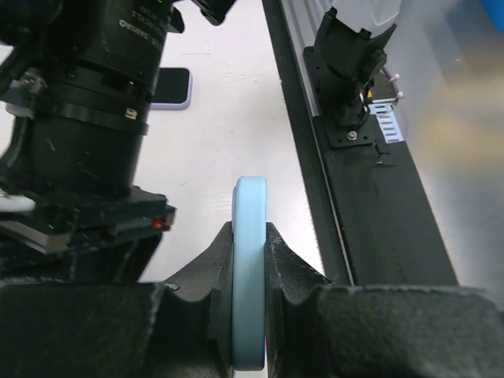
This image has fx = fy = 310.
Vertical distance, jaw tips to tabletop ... 251 mm
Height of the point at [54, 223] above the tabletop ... 286 mm
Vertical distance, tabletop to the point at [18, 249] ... 281 mm
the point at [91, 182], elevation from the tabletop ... 273 mm
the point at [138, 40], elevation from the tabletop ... 295 mm
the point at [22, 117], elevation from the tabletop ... 286 mm
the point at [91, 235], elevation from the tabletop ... 263 mm
